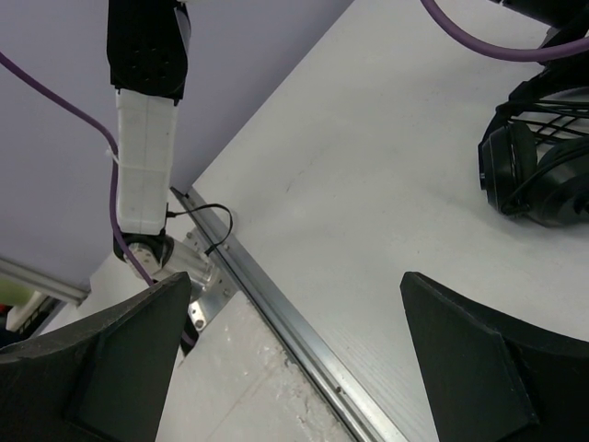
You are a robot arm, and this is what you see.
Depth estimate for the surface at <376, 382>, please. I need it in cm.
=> ~34.9 cm
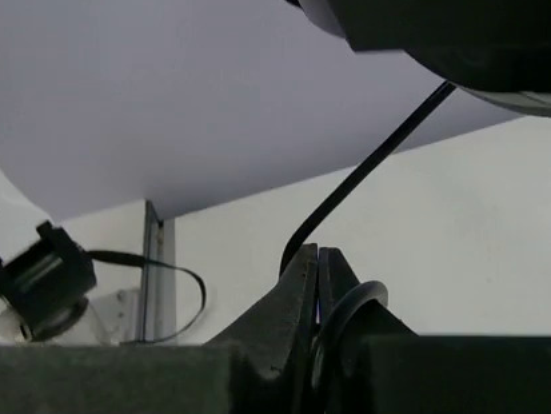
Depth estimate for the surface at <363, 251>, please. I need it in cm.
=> ~59.7 cm
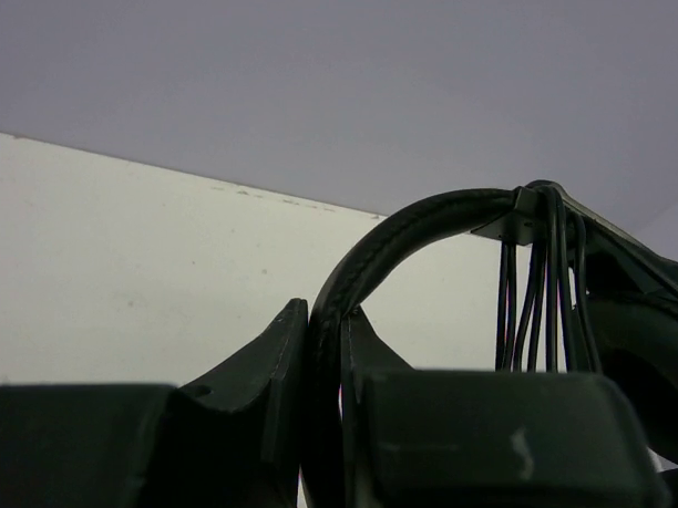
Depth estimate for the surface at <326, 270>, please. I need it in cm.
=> ~66.1 cm
